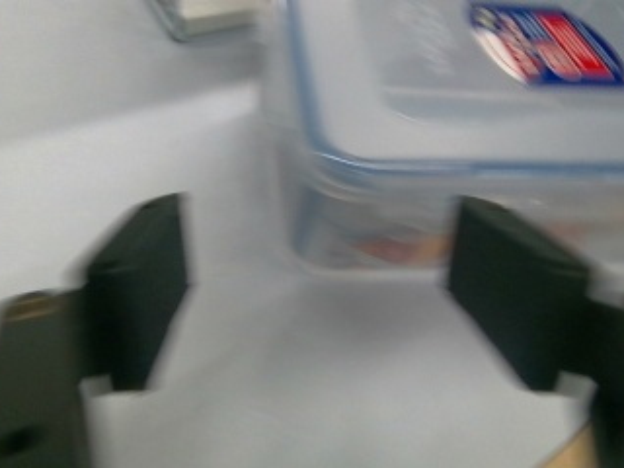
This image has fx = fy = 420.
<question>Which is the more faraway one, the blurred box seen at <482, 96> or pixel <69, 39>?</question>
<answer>Pixel <69, 39> is the farther one.</answer>
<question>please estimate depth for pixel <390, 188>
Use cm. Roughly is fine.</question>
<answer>It's roughly 11 centimeters from the lens.</answer>
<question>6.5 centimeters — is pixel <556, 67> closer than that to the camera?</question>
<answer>nope</answer>
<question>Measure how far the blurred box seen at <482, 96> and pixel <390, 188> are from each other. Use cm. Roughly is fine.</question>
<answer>The distance is about 5 centimeters.</answer>
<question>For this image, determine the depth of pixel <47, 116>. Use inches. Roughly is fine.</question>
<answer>Roughly 7 inches.</answer>
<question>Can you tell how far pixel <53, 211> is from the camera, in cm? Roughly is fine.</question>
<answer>It's about 16 centimeters away.</answer>
